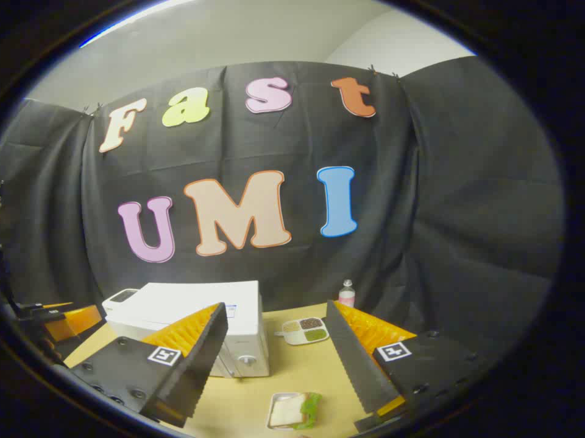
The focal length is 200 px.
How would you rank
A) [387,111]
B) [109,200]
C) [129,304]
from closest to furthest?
[129,304] < [109,200] < [387,111]

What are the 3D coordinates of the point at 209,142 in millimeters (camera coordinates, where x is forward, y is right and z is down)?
(637, -304, -331)

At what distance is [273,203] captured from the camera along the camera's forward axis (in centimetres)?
70.1

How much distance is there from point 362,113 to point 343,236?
632 mm

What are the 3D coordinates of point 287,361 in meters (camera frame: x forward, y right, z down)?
(0.452, 0.001, 0.501)

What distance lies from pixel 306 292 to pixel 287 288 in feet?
0.290

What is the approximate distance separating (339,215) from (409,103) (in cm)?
84.8

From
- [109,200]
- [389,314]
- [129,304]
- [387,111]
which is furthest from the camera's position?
[389,314]

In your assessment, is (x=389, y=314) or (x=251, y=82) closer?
(x=251, y=82)

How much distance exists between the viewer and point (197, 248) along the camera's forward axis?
26.85 inches

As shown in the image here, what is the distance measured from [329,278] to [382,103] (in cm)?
98.6

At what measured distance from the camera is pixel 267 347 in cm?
49.1

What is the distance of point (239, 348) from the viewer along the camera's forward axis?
327mm

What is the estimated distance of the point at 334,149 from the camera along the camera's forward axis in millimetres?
715

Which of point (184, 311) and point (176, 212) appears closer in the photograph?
point (184, 311)

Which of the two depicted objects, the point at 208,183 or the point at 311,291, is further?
the point at 311,291

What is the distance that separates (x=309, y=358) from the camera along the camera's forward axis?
1.508 feet

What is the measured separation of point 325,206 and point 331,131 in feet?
1.131

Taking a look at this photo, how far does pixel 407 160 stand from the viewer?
78.2 centimetres

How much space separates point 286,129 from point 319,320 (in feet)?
2.746

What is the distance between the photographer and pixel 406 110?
2.454ft

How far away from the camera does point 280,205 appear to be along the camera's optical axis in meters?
0.707

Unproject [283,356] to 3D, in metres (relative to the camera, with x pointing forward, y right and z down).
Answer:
(0.479, -0.014, 0.498)
